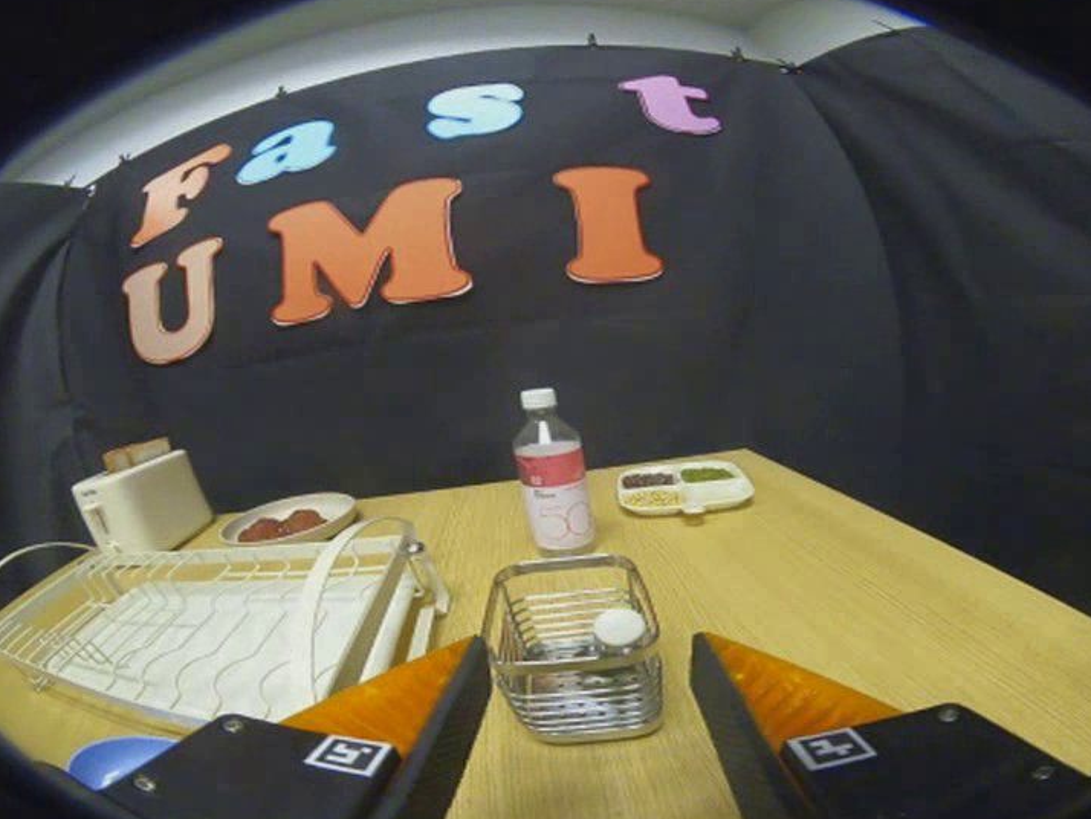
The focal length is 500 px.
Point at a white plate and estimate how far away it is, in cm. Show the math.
Location: (699, 497)
Opposite edges: (616, 495), (750, 482)
Apparent span = √((750 - 616)² + (495 - 482)²) = 135 px
Physical span ≈ 16.0 cm
Depth = focal length × physical span / apparent span = 500 × 16.0 / 135 = 59.3 cm
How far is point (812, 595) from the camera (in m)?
0.354
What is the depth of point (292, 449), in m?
0.764
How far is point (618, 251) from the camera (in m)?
0.724
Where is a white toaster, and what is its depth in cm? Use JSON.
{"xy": [162, 501], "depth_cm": 52.5}
